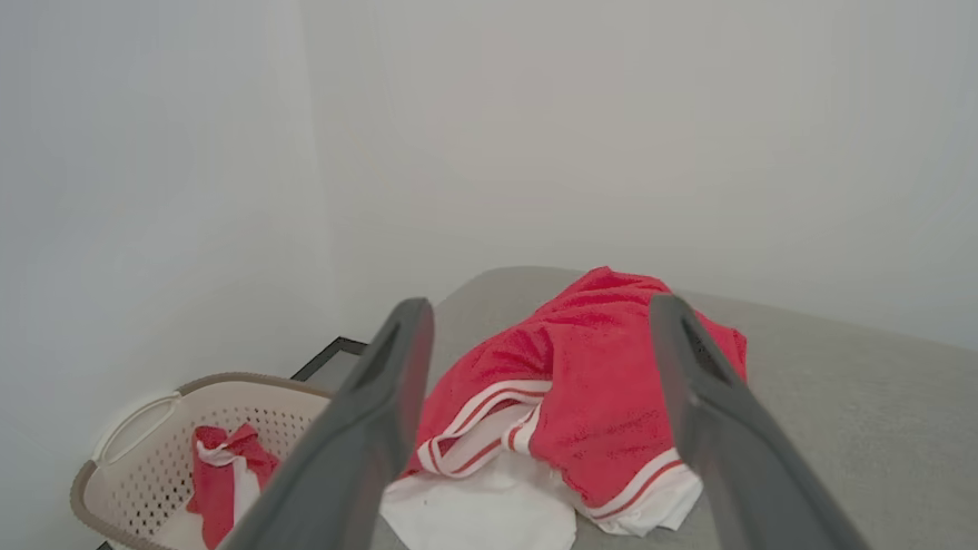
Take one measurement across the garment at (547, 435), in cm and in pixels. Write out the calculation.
True size ≈ 13.3 cm
Opposite edges: (485, 341), (613, 534)
Apparent size = sqrt((613 - 485)^2 + (534 - 341)^2) = 232 px
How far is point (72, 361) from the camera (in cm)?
55.7
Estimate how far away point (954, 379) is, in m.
0.428
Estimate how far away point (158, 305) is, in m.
0.645
